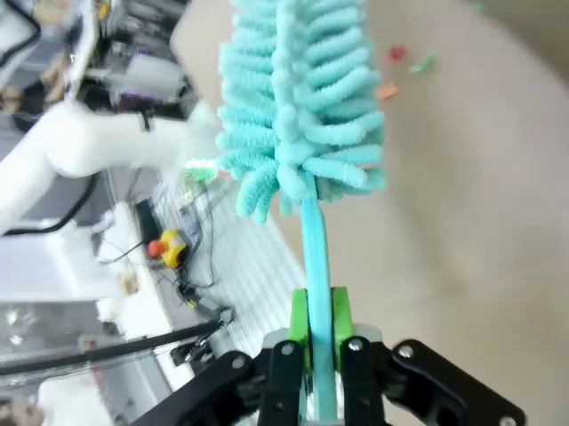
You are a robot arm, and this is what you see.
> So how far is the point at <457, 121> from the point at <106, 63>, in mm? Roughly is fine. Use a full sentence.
The 3D distance between the point at <457, 121> and the point at <106, 63> comes to 2054 millimetres.
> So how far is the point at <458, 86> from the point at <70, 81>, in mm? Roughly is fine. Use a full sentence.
The 3D distance between the point at <458, 86> and the point at <70, 81> comes to 2134 millimetres.
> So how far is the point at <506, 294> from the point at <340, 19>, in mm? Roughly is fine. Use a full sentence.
The 3D distance between the point at <506, 294> and the point at <340, 19> comes to 271 millimetres.
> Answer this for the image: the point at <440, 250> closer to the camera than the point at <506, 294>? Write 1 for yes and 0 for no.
0
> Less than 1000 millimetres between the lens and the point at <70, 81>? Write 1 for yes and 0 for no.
0
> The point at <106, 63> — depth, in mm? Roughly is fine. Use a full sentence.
The z-distance from the camera to the point at <106, 63> is 1648 millimetres.
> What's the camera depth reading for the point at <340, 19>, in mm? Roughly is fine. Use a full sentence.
The depth of the point at <340, 19> is 122 millimetres.
